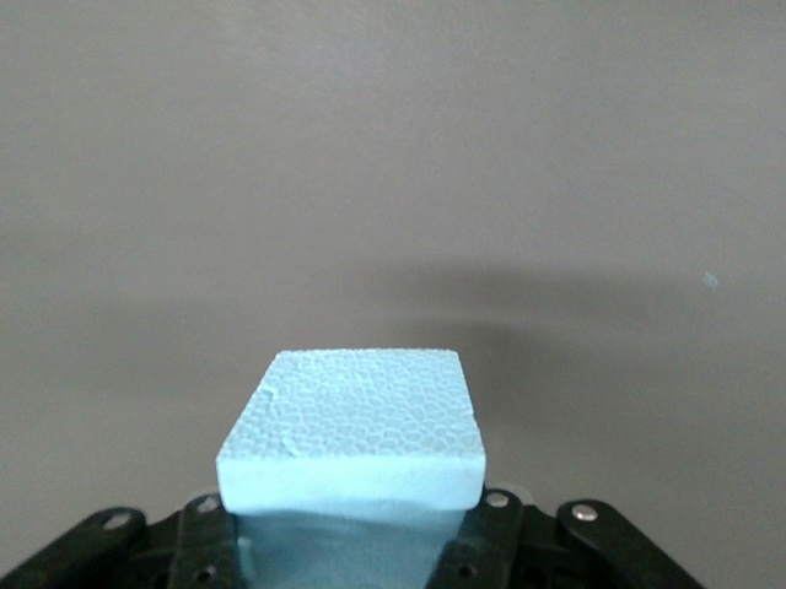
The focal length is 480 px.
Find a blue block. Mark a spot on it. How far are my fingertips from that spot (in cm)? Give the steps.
Where the fingertips would meet: pixel (366, 479), depth ≈ 16.4 cm
Blue block: pixel (351, 430), depth ≈ 11.5 cm
Ahead = object depth - fingertip depth = 11.5 - 16.4 = -4.9 cm
Right of the fingertips ≈ -0.1 cm
Down from the fingertips ≈ -3.1 cm
Straight-line distance = √(ahead² + right² + down²) = √((-4.9)² + (-0.1)² + (-3.1)²) = 5.8 cm
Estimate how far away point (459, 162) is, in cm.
32.1
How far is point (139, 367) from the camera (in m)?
0.378
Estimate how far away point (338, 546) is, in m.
0.113
